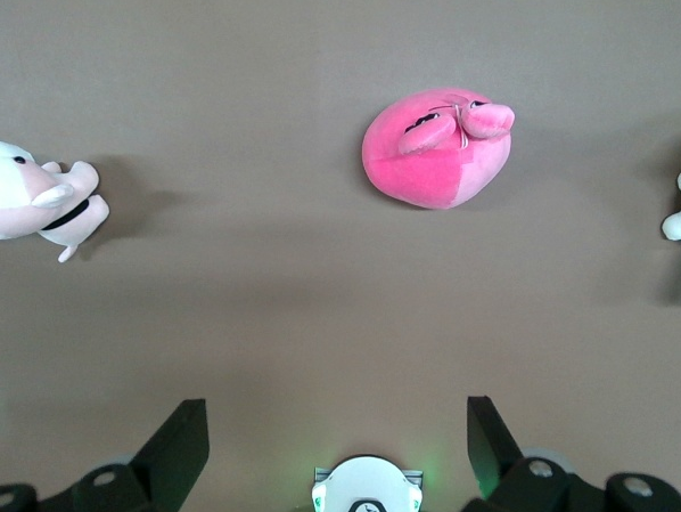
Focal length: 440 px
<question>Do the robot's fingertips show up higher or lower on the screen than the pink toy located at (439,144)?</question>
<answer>Lower.</answer>
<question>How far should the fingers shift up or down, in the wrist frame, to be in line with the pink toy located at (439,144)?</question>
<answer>Up 13.0 cm.</answer>
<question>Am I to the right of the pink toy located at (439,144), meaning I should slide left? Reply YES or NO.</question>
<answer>NO.</answer>
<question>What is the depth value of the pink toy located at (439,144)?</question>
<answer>Approximately 47.8 cm.</answer>
